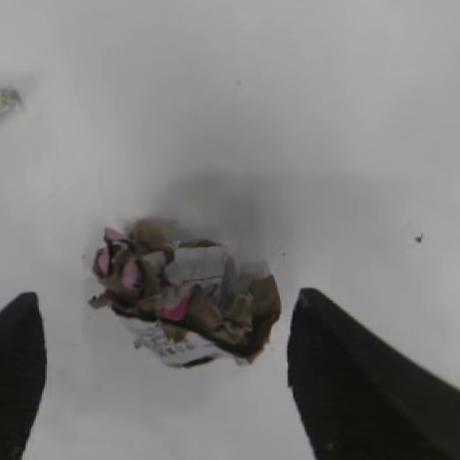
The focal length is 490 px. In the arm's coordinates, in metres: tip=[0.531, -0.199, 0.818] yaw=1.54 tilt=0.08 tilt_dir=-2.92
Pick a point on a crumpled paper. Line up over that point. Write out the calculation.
Crumpled paper: at (186, 301)
Spot straight below the gripper: (163, 287)
Error right in the picture ~ 0.006 m
Error up in the picture ~ -0.003 m
Picture right, in the arm's axes = (cos(yaw), sin(yaw)) = (cos(1.54), sin(1.54)) = (0.031, 1.000)
Picture up, in the arm's axes = (-sin(yaw), cos(yaw)) = (-1.000, 0.031)
Move = error right * picture right + error up * picture up = 0.006 * (0.031, 1.000) + (-0.003) * (-1.000, 0.031) = (0.003, 0.006) m
Goal = tip + move = (0.531, -0.199) + (0.003, 0.006) = (0.534, -0.193) m
Distance to move = sqrt(0.003**2 + 0.006**2) = 0.007 m
Lined up already (within 0.02 m)? 0.007 < 0.02, so yes
